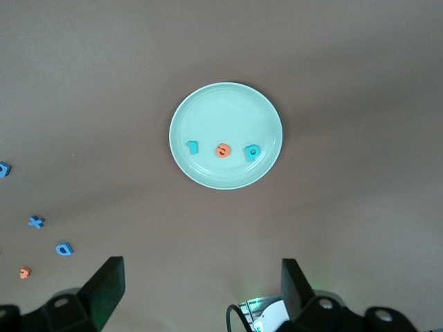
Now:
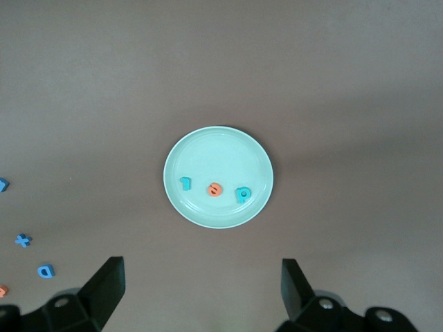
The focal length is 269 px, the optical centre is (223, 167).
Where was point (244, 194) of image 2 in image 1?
[253, 152]
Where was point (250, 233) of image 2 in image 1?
[262, 190]
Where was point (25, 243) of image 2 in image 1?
[39, 225]
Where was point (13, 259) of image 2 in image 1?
[30, 241]
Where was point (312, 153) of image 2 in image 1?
[320, 102]
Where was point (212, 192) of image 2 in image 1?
[221, 153]
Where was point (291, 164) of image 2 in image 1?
[299, 116]
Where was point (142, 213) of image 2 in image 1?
[152, 182]
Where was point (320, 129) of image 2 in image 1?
[327, 75]
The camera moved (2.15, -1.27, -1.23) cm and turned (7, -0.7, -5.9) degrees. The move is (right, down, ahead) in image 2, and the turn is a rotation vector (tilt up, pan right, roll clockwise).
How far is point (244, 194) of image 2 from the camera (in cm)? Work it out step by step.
In image 1: (253, 152)
Lens distortion: small
Without the rotation = (253, 152) rotated by (-7, 0.7, 5.9) degrees = (256, 188)
Shift in x = 256 - 244 = 12 px
Pixels from centre = 256 - 223 = 33 px
Depth = (focal length * move right - pixels from centre * move ahead) / shift = (269 * 2.15 - 33 * (-1.23)) / 12 = (578.35 - (-40.59)) / 12 = 618.94 / 12 = 51.6 cm
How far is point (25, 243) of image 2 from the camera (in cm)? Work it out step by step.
In image 1: (39, 225)
Lens distortion: small
Without the rotation = (39, 225) rotated by (-7, 0.7, 5.9) degrees = (32, 240)
Shift in x = 32 - 25 = 7 px, too small to triangulate
Depth ~ 56.2 cm
